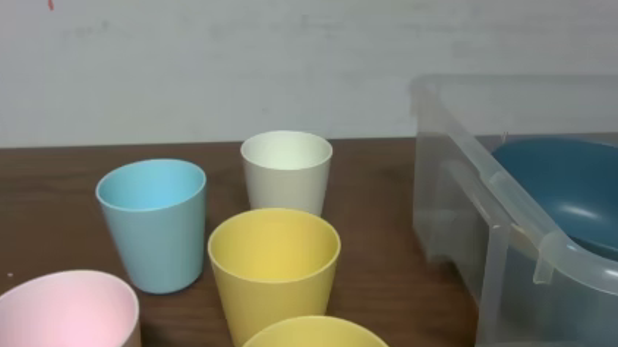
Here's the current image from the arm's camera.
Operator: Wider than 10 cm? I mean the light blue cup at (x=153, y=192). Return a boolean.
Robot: false
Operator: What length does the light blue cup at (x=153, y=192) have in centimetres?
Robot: 9.9
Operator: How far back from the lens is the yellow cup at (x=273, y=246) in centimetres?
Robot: 31.8
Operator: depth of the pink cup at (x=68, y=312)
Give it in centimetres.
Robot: 25.9
